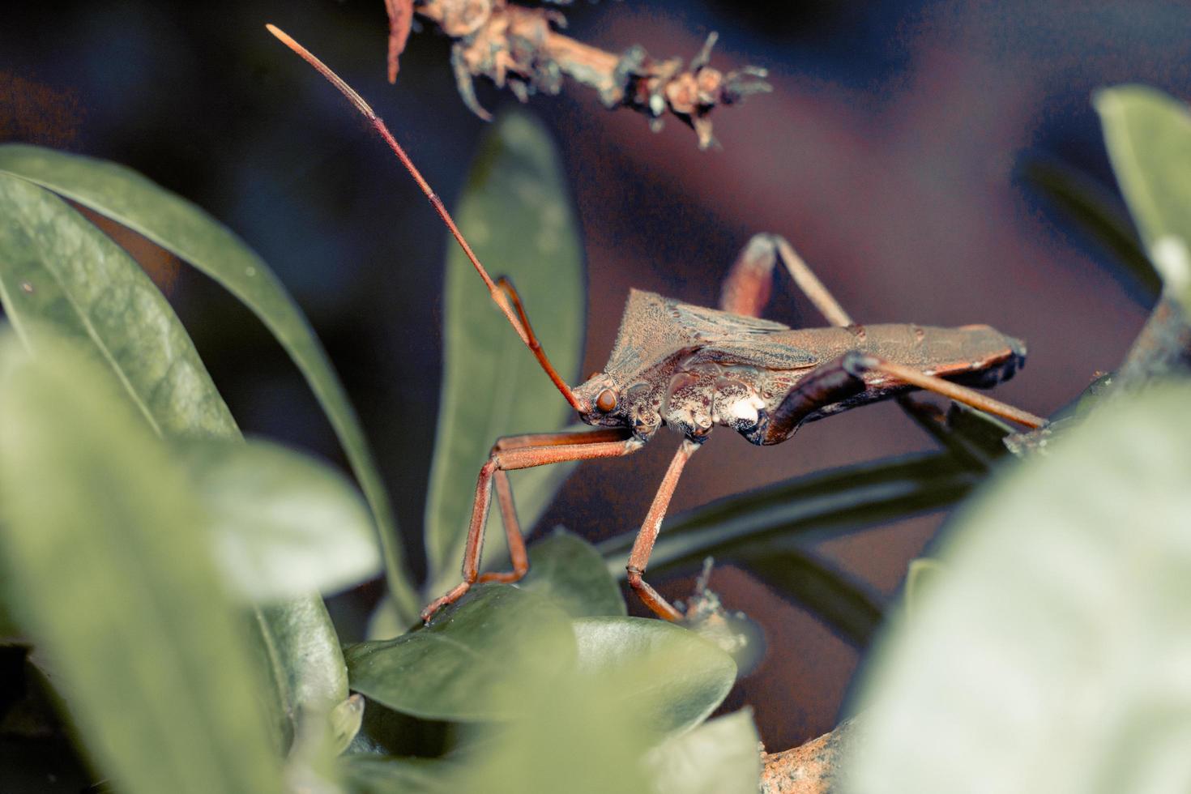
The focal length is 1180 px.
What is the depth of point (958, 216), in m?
0.080
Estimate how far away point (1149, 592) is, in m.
0.028
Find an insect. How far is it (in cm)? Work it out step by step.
Pixel: (709, 377)
Edge pixels: (554, 382), (1024, 358)
Size in pixels = √((1024 - 554)² + (382 - 358)²) = 471 px
True size ≈ 2.2 cm
Distance from the camera = focal length · true size / size in pixels = 1180 · 2.2 / 471 = 5.5 cm
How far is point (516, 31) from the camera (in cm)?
5.3
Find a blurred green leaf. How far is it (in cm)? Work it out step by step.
Pixel: (486, 340)
Edge pixels: (454, 583), (532, 119)
Size in pixels = √((532 - 454)² + (583 - 119)²) = 471 px
True size ≈ 2.4 cm
Distance from the camera = focal length · true size / size in pixels = 1180 · 2.4 / 471 = 6.0 cm
